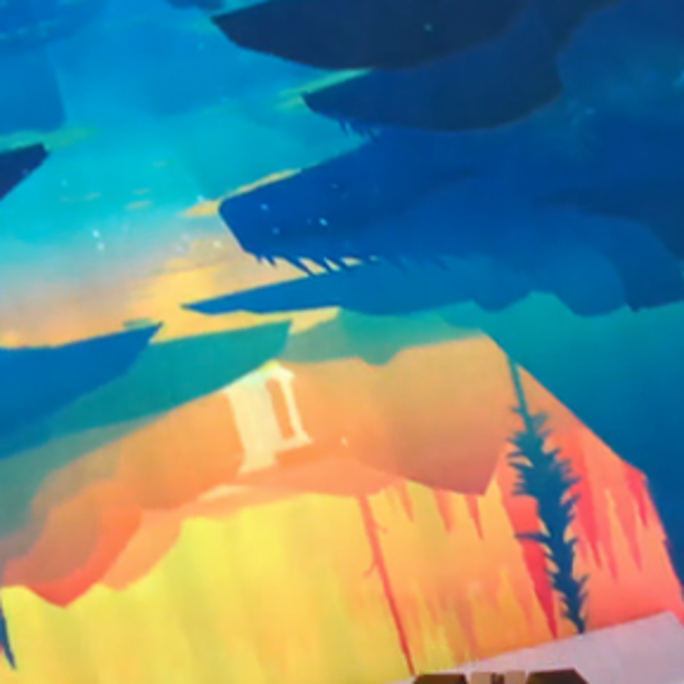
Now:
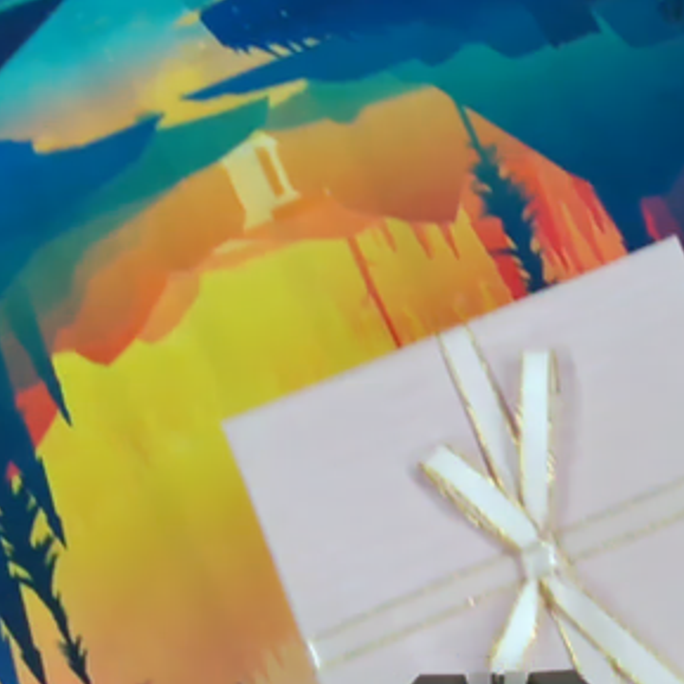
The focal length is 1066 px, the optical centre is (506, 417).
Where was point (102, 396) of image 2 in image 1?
[54, 641]
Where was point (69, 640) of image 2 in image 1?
out of view
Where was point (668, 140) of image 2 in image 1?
out of view
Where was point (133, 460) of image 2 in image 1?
out of view
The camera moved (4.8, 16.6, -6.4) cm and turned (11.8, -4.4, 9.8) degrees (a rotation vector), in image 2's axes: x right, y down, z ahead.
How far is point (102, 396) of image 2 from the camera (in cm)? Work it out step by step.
Match in image 1: (54, 641)
Lens distortion: small
Corrected for the turn = (54, 641) rotated by (-11.8, 4.4, -9.8) degrees = (183, 946)
Disparity in y = 946 - 396 = 550 px
Pixels from centre = 946 - 417 = 529 px
Depth = (focal length * move down - pixels from centre * move ahead) / disparity = (1066 * 16.6 - 529 * (-6.4)) / 550 = (17695.6 - (-3385.6)) / 550 = 21081.2 / 550 = 38.3 cm
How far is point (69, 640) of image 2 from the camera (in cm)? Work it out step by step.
Match in image 1: out of view, so can't triangulate
Depth by eye ~ 38.1 cm
